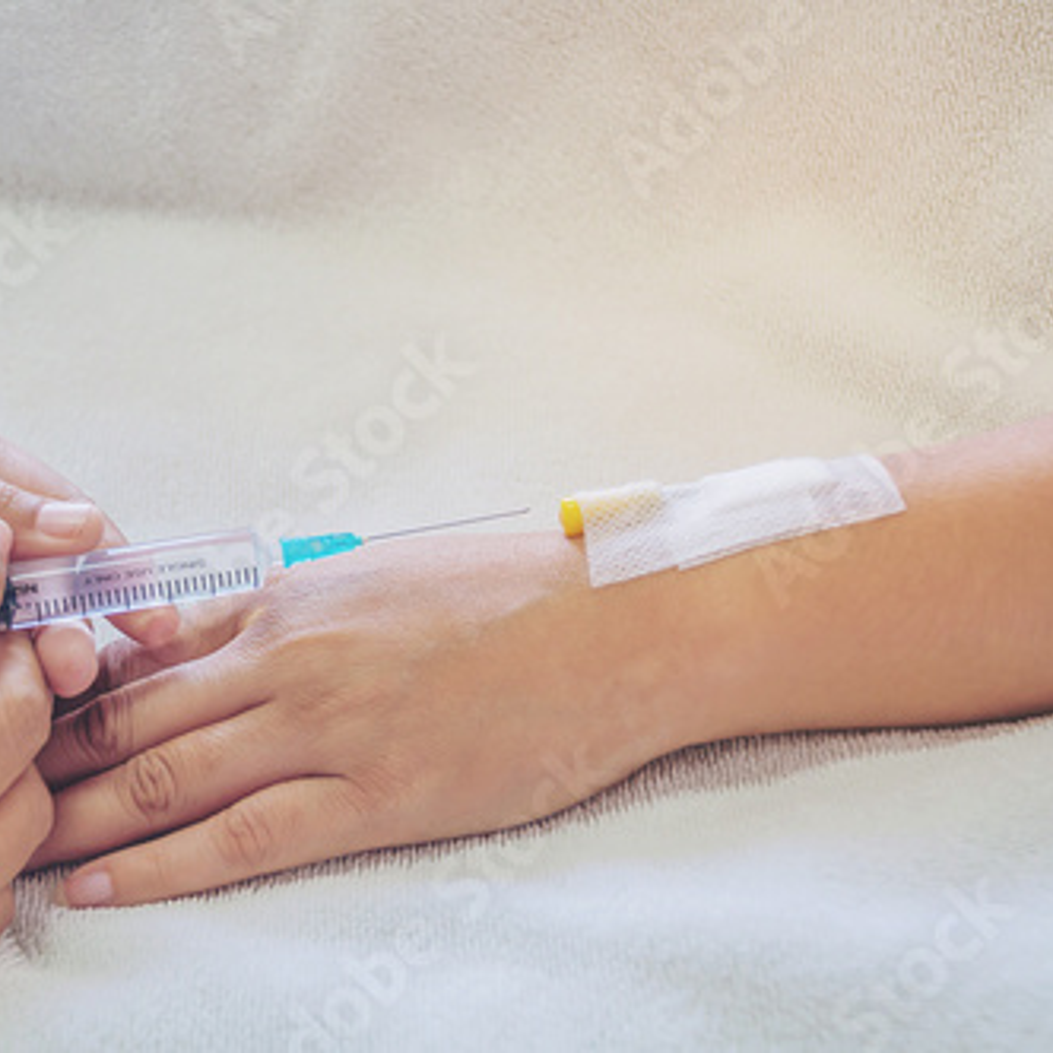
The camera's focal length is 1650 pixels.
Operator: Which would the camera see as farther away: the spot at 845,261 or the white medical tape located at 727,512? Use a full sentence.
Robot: Given the spot at 845,261 and the white medical tape located at 727,512, the farther one from the lens is the spot at 845,261.
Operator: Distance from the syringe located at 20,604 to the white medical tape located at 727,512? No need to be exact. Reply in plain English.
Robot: Straight-line distance, the white medical tape located at 727,512 to the syringe located at 20,604: 14 cm.
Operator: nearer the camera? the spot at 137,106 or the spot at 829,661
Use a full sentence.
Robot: Between the spot at 137,106 and the spot at 829,661, the one that comes first in depth is the spot at 829,661.
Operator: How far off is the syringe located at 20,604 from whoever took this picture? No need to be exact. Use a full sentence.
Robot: The camera sees the syringe located at 20,604 at a depth of 33 cm.
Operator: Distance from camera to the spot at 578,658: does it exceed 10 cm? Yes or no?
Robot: Yes.
